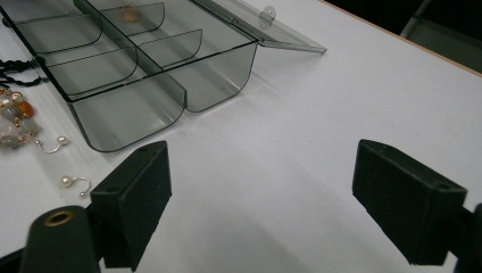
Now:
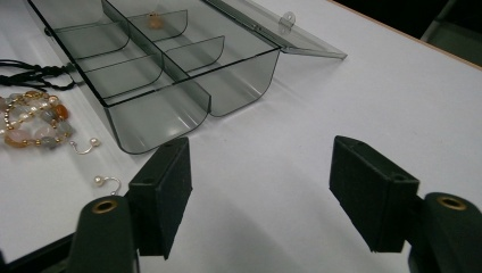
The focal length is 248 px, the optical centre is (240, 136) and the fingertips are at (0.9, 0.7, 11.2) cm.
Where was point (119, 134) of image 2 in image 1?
[88, 131]
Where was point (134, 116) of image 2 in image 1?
[104, 112]
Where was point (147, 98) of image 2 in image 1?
[116, 92]
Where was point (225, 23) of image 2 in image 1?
[202, 16]
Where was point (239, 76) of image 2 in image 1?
[216, 70]
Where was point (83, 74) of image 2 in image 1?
[45, 68]
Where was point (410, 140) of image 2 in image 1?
[389, 132]
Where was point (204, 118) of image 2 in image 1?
[180, 114]
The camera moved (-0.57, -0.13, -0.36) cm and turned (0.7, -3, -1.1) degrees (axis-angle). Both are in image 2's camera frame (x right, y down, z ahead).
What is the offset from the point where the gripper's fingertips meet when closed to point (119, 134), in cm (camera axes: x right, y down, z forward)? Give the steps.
In image 1: (88, 131)
Lens distortion: small
With the camera's turn undone = (88, 131) rotated by (-0.7, 3, 1.1) degrees = (105, 131)
Parallax in x = 105 − 119 = -14 px
Pixels from centre = 105 − 240 = -135 px
Depth = (focal length × move right − pixels from centre × move ahead) ÷ parallax = (248 × (-0.57) − (-135) × (-0.36)) ÷ (-14) = (-141.36 − 48.6) ÷ (-14) = -189.96 ÷ (-14) = 13.6 cm
Right of the camera = (x − centre x) × depth ÷ focal length = (119 − 240) × 13.6 ÷ 248 = -6.6 cm
Down from the camera = (y − centre y) × depth ÷ focal length = (134 − 136) × 13.6 ÷ 248 = -0.1 cm
From the fingertips = (right, down, depth) − fingertips = (-6.6, -0.1, 13.6) − (0.9, 0.7, 11.2) = (-7.5, -0.8, 2.4) cm
Between the fingers? no
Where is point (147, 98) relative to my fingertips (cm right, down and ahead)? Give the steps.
In image 1: (116, 92)
Lens distortion: small
With the camera's turn undone = (116, 92) rotated by (-0.7, 3, 1.1) degrees = (133, 94)
Parallax in x = 133 − 147 = -14 px
Pixels from centre = 133 − 240 = -107 px
Depth = (focal length × move right − pixels from centre × move ahead) ÷ parallax = (248 × (-0.57) − (-107) × (-0.36)) ÷ (-14) = (-141.36 − 38.52) ÷ (-14) = -179.88 ÷ (-14) = 12.8 cm
Right of the camera = (x − centre x) × depth ÷ focal length = (147 − 240) × 12.8 ÷ 248 = -4.8 cm
Down from the camera = (y − centre y) × depth ÷ focal length = (98 − 136) × 12.8 ÷ 248 = -2.0 cm
From the fingertips = (right, down, depth) − fingertips = (-4.8, -2.0, 12.8) − (0.9, 0.7, 11.2) = (-5.7, -2.7, 1.6) cm
Between the fingers? no
